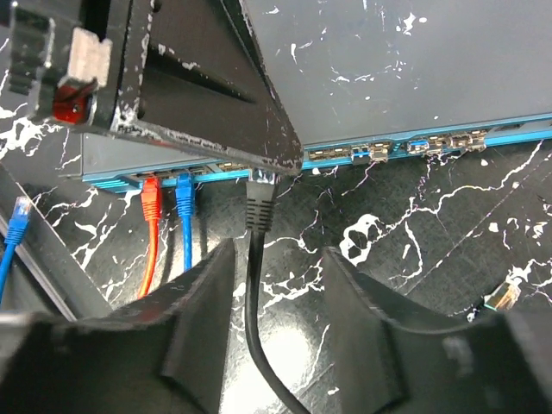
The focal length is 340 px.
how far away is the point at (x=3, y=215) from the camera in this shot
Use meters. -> 0.306 m
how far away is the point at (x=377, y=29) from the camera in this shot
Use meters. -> 0.234 m
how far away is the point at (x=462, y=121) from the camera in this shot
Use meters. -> 0.216 m
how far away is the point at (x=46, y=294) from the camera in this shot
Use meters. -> 0.284 m
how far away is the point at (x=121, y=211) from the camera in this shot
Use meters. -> 0.285 m
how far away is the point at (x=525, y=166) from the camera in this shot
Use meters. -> 0.247 m
